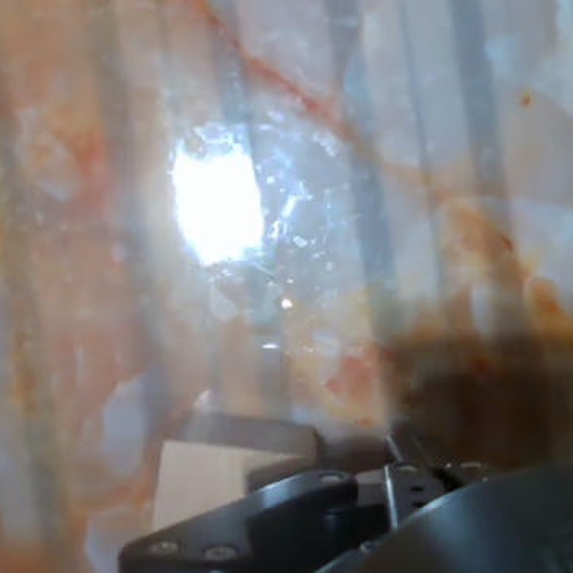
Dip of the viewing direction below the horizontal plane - 88°
